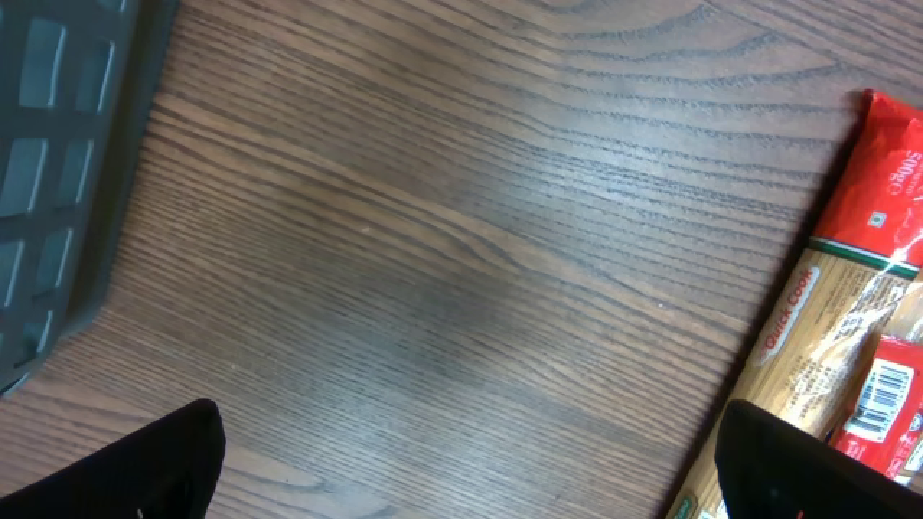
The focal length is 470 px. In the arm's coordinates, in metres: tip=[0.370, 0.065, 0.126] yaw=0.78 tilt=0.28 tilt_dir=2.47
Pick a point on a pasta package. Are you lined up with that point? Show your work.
Pasta package: pixel (860, 261)
Going straight down, the gripper lands at: (471, 282)
Error right in the image ~ 0.163 m
Error up in the image ~ 0.018 m
Image right, in the arm's axes = (cos(yaw), sin(yaw)) = (cos(0.78), sin(0.78)) = (0.711, 0.703)
Image up, in the arm's axes = (-sin(yaw), cos(yaw)) = (-0.703, 0.711)
Move = error right * image right + error up * image up = 0.163 * (0.711, 0.703) + 0.018 * (-0.703, 0.711) = (0.103, 0.127) m
New position = tip + move = (0.370, 0.065) + (0.103, 0.127) = (0.473, 0.192) m
Length of the move = sqrt(0.103**2 + 0.127**2) = 0.164 m
Lined up (within 0.02 m)? 0.164 >= 0.02, so no
